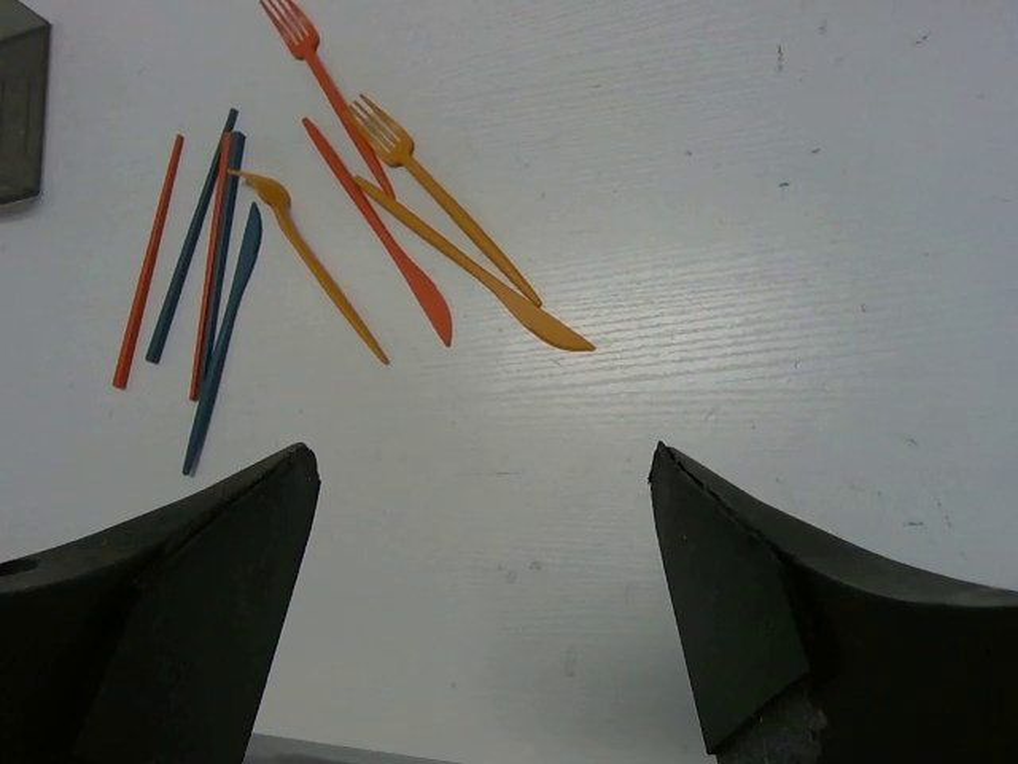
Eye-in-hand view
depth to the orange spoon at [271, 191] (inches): 16.4
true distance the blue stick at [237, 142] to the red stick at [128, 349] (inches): 6.5
